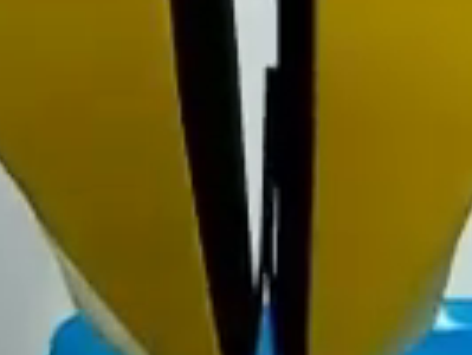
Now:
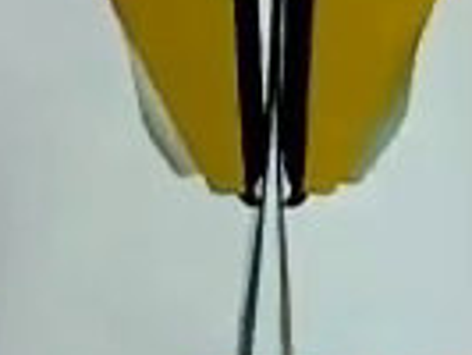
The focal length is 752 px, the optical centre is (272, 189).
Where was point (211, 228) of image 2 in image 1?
hidden
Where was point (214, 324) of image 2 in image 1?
hidden
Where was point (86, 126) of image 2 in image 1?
hidden
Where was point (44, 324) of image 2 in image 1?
out of view
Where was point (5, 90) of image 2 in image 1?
out of view
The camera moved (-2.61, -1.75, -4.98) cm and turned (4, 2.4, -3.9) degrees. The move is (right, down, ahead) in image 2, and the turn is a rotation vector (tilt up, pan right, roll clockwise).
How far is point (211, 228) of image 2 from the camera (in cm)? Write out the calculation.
Same point in image 1: hidden, so can't triangulate
Depth by eye ≈ 31.6 cm
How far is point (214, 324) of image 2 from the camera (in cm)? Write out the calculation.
Same point in image 1: hidden, so can't triangulate
Depth by eye ≈ 27.7 cm
